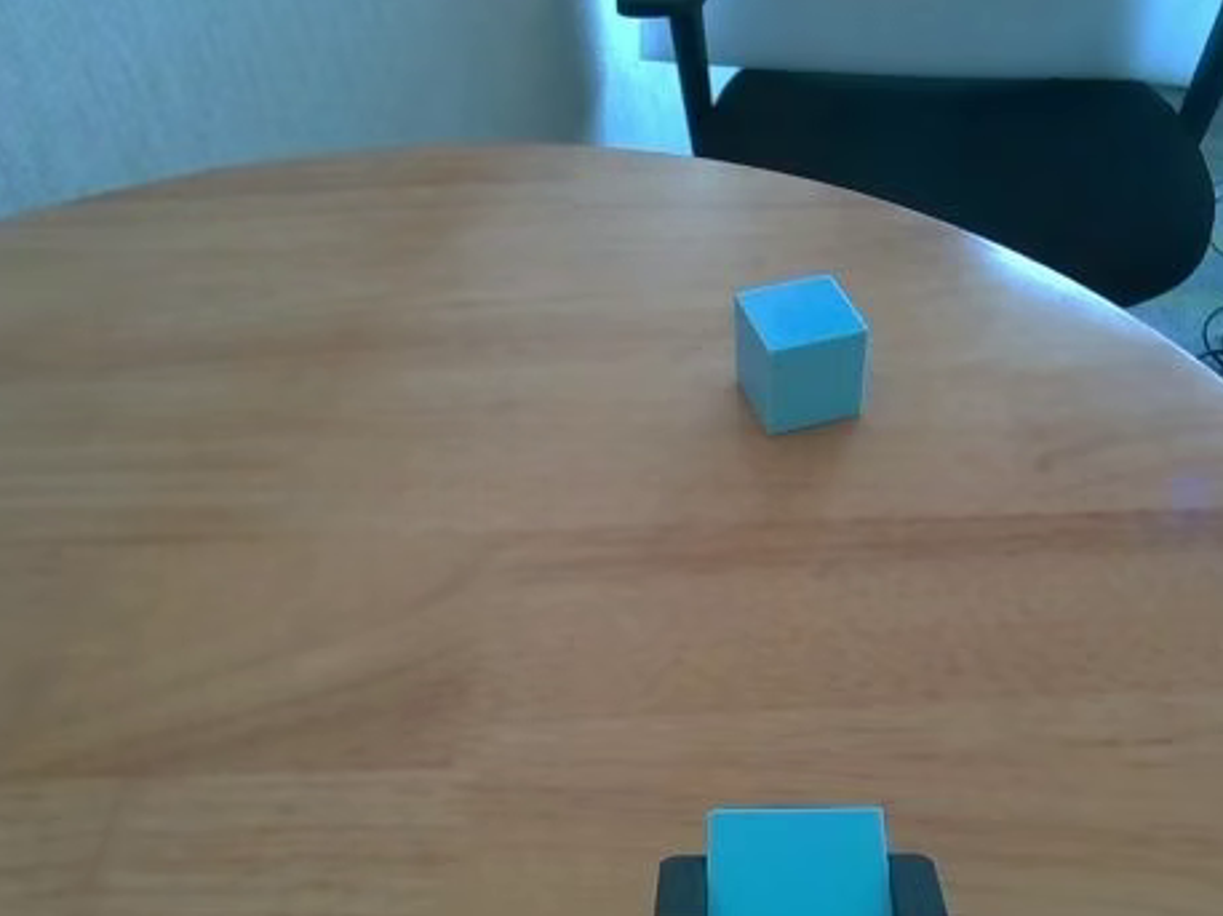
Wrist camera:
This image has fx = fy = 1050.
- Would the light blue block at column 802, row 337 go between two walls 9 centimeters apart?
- Yes.
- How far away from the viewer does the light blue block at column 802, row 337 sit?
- 28.9 centimeters.
